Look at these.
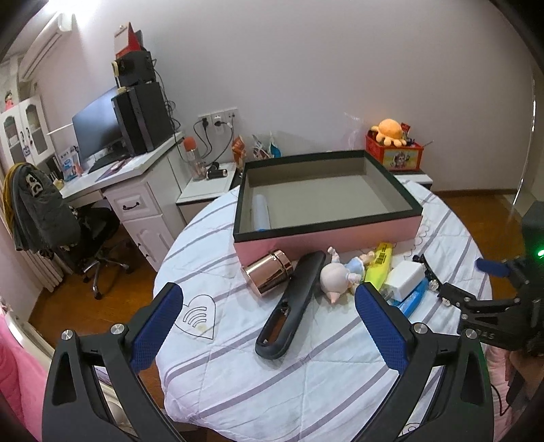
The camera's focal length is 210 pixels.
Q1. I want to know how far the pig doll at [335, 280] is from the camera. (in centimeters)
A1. Roughly 22.4 cm.

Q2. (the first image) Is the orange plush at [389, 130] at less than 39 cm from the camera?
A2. No.

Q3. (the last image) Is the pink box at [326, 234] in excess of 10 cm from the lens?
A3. Yes.

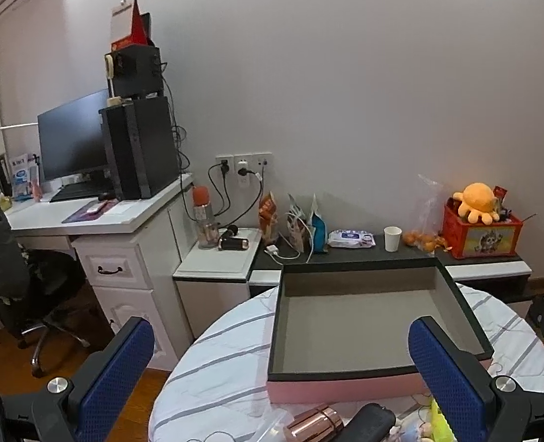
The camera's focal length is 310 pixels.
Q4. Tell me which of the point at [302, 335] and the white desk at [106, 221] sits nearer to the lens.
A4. The point at [302, 335].

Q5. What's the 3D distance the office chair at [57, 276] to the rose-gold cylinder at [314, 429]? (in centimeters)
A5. Roughly 140.9 cm.

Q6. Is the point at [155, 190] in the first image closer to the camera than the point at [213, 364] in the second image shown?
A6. No.

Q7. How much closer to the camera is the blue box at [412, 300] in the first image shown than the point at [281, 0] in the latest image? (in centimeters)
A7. 81.9 cm.

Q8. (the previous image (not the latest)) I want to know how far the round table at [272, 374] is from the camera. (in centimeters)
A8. Roughly 17.4 cm.

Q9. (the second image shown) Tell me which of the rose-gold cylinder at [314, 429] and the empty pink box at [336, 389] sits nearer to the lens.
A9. The rose-gold cylinder.

